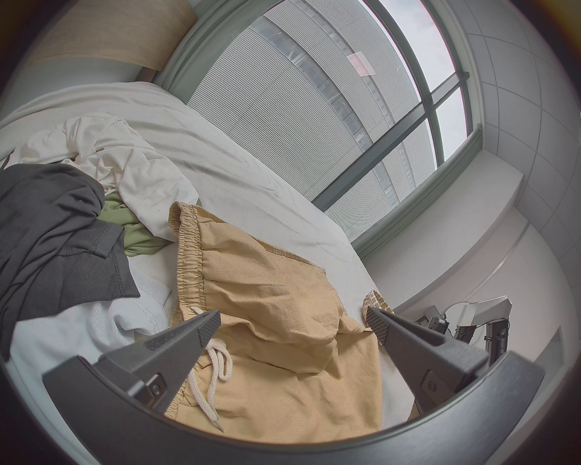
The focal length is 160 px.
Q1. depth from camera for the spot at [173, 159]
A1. 11.7 inches.

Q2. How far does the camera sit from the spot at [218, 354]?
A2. 5.3 inches.

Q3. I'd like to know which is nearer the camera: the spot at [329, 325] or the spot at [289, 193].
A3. The spot at [329, 325].

